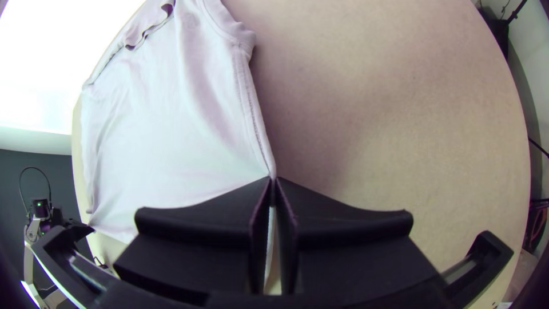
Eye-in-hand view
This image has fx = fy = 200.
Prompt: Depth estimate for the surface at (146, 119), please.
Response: 24 cm

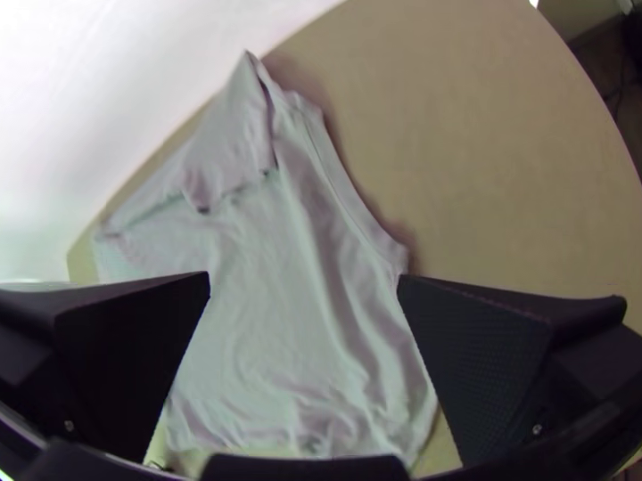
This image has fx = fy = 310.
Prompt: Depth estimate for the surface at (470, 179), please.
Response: 26 cm

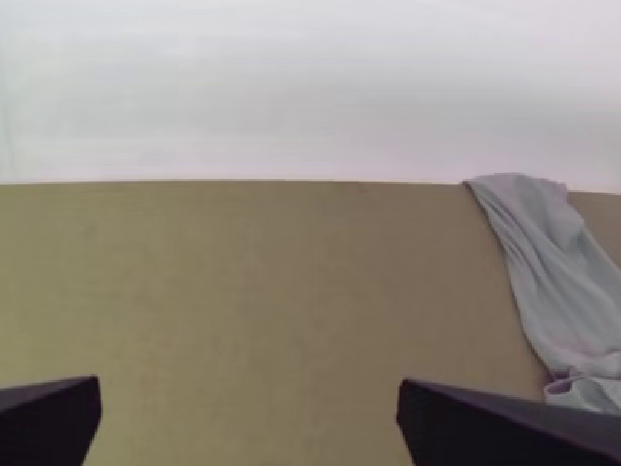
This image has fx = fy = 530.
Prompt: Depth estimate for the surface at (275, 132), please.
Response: 58 cm

